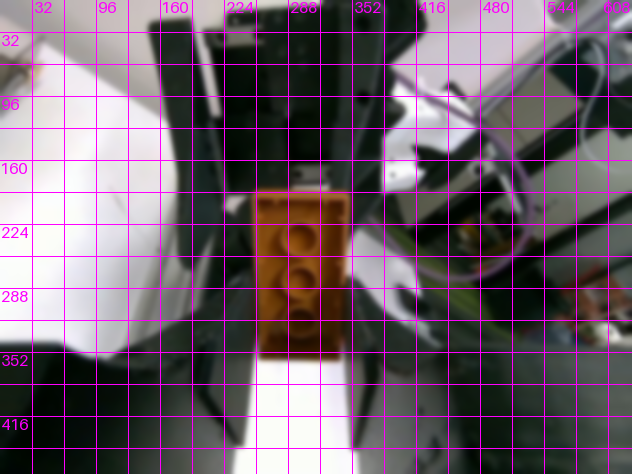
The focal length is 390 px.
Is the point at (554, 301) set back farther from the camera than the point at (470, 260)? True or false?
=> False.
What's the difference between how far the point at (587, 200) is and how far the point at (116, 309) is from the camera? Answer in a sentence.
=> Measured from the camera, the point at (587, 200) sits behind the point at (116, 309) by 124 in.
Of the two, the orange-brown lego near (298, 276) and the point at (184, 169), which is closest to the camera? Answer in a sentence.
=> Of the two, the orange-brown lego near (298, 276) and the point at (184, 169), the one nearest the camera is the orange-brown lego near (298, 276).
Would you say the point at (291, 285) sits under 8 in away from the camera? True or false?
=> True.
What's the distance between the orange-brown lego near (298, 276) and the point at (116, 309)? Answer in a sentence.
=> The distance of the orange-brown lego near (298, 276) from the point at (116, 309) is about 15 in.
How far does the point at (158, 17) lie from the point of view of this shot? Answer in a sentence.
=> In this image, the depth of the point at (158, 17) is roughly 24 in.
